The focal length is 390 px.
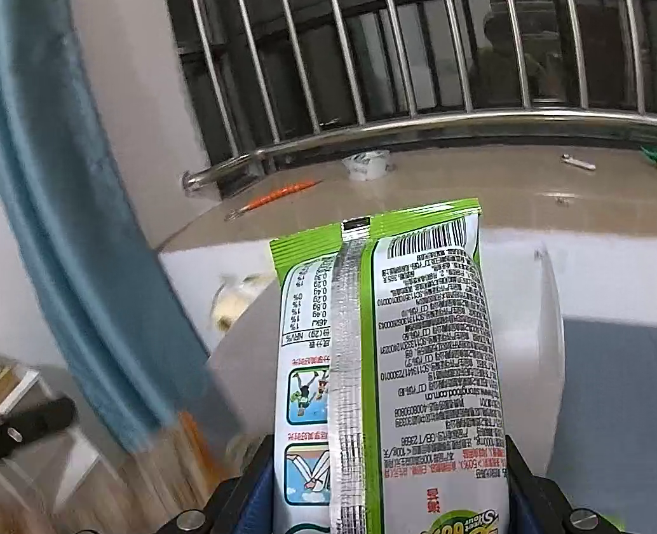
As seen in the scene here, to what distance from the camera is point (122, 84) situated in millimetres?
696

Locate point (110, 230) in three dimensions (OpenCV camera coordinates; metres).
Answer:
(-0.395, -0.082, 0.631)

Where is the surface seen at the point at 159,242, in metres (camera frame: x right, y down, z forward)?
(-0.371, -0.066, 0.804)

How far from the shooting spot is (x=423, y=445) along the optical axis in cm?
8.0

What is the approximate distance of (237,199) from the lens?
932 mm

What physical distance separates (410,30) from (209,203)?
0.63 meters

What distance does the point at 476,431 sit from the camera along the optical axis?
0.08 meters

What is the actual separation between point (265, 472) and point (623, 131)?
958 mm

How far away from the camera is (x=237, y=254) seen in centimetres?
62.8

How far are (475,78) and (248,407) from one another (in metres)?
0.78

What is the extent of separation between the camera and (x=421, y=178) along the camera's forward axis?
68.9 cm

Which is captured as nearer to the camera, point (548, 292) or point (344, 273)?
point (344, 273)

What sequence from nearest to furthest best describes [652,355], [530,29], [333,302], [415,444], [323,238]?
1. [415,444]
2. [333,302]
3. [323,238]
4. [652,355]
5. [530,29]

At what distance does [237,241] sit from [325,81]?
0.53 m

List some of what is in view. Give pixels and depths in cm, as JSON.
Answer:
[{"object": "blue-grey bench", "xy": [627, 412], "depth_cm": 26.6}]

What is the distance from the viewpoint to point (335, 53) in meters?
0.86

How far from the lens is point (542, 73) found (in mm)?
664

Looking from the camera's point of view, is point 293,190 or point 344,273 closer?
point 344,273
